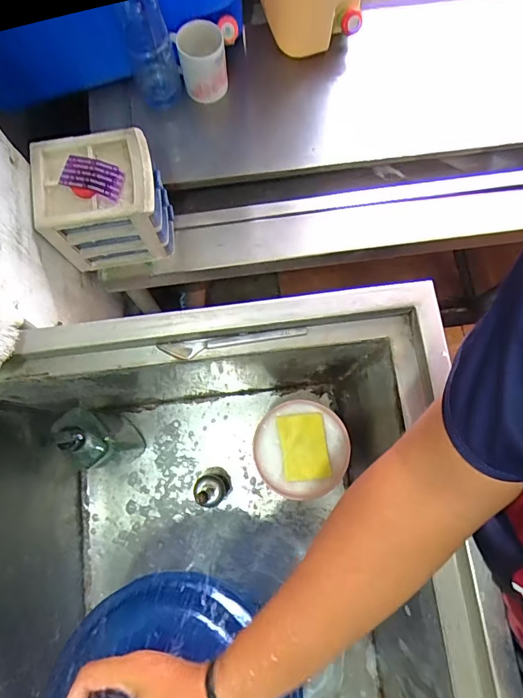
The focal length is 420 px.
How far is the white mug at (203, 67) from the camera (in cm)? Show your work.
Opposite edges: (192, 20), (215, 103)
True size ~ 15.3 cm
Size in pixels = sqrt((215 - 192)**2 + (103 - 20)**2) = 86 px
Distance = focal length * true size / size in pixels = 420 * 15.3 / 86 = 74.7 cm
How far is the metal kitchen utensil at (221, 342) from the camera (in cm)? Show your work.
Opposite edges: (162, 353), (307, 334)
True size ~ 16.4 cm
Size in pixels = sqrt((307 - 162)**2 + (353 - 334)**2) = 146 px
Distance = focal length * true size / size in pixels = 420 * 16.4 / 146 = 47.2 cm
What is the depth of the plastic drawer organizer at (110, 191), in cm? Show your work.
Opposite edges: (32, 207), (172, 207)
True size ~ 21.9 cm
Size in pixels = 172 - 32 = 140 px
Distance = focal length * true size / size in pixels = 420 * 21.9 / 140 = 65.7 cm
